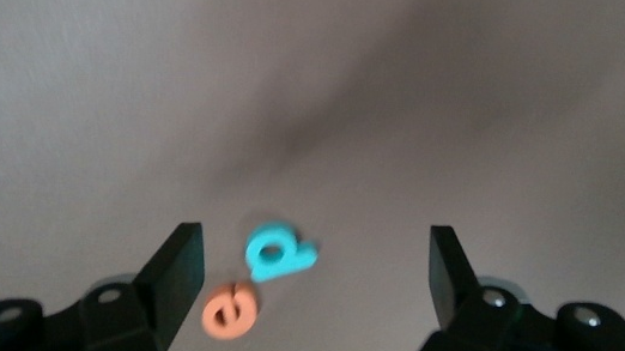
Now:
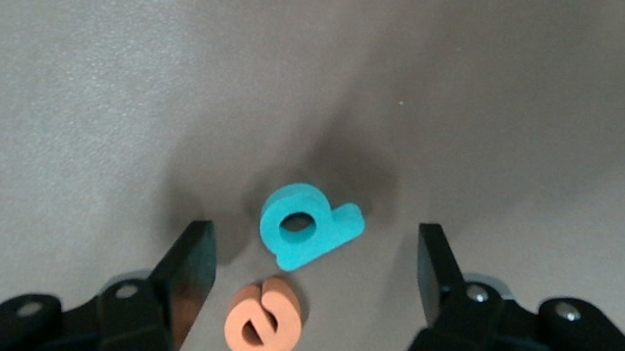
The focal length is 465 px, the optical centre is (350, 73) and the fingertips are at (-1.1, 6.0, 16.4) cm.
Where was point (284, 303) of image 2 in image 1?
[247, 302]
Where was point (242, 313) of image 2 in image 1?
[217, 303]
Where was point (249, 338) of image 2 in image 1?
[218, 321]
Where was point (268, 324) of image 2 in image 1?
[233, 313]
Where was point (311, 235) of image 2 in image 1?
[278, 261]
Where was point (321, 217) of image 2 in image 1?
[288, 251]
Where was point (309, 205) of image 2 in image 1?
[283, 242]
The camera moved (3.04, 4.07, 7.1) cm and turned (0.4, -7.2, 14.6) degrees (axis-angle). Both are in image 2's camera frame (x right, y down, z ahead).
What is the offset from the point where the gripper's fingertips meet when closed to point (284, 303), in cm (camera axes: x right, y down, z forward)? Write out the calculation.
In image 1: (247, 302)
Lens distortion: small
Corrected for the turn = (247, 302) rotated by (-0.4, 7.2, -14.6) degrees = (367, 314)
Parallax in x = 367 − 284 = 83 px
Pixels from centre = 367 − 350 = 17 px
Depth = (focal length × move right − pixels from centre × move ahead) / parallax = (465 × 3.04 − 17 × 7.1) / 83 = (1413.6 − 120.7) / 83 = 1292.9 / 83 = 15.6 cm
Right of the camera = (x − centre x) × depth / focal length = (284 − 350) × 15.6 / 465 = -2.2 cm
Down from the camera = (y − centre y) × depth / focal length = (303 − 73) × 15.6 / 465 = 7.7 cm
From the fingertips = (right, down, depth) − fingertips = (-2.2, 7.7, 15.6) − (-1.1, 6.0, 16.4) = (-1.1, 1.7, -0.8) cm
Between the fingers? maybe
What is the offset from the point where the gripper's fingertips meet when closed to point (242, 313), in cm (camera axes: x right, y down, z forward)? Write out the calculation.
In image 1: (217, 303)
Lens distortion: small
Corrected for the turn = (217, 303) rotated by (-0.4, 7.2, -14.6) degrees = (338, 321)
Parallax in x = 338 − 242 = 96 px
Pixels from centre = 338 − 350 = -12 px
Depth = (focal length × move right − pixels from centre × move ahead) / parallax = (465 × 3.04 − (-12) × 7.1) / 96 = (1413.6 − (-85.2)) / 96 = 1498.8 / 96 = 15.6 cm
Right of the camera = (x − centre x) × depth / focal length = (242 − 350) × 15.6 / 465 = -3.6 cm
Down from the camera = (y − centre y) × depth / focal length = (313 − 73) × 15.6 / 465 = 8.1 cm
From the fingertips = (right, down, depth) − fingertips = (-3.6, 8.1, 15.6) − (-1.1, 6.0, 16.4) = (-2.5, 2.1, -0.8) cm
Between the fingers? no
